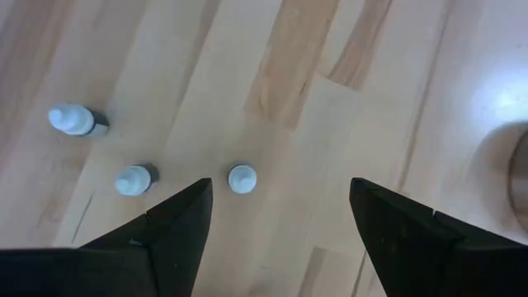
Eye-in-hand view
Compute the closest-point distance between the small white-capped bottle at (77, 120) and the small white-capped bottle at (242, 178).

8.5 cm.

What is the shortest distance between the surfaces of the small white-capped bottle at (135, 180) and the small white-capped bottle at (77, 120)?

3.2 cm.

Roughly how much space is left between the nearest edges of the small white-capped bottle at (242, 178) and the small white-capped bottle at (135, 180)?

4.7 cm.

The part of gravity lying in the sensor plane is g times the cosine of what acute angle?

80 degrees.

